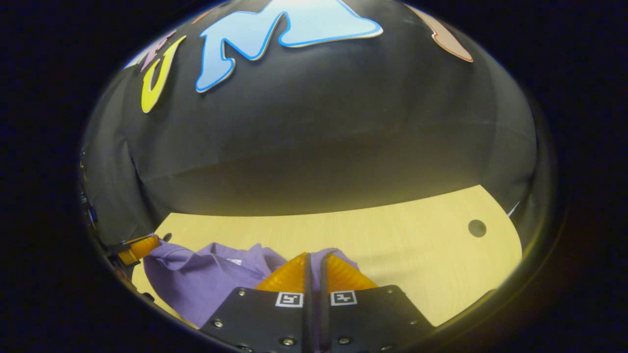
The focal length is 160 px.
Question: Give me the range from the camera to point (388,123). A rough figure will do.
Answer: 8 in

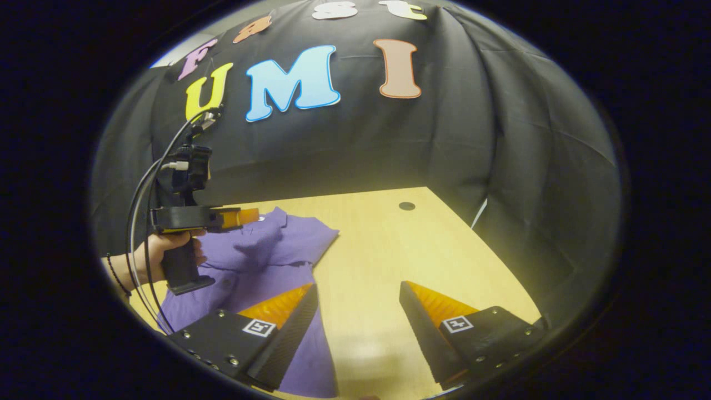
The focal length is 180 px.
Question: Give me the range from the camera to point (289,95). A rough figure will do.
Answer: 18 in

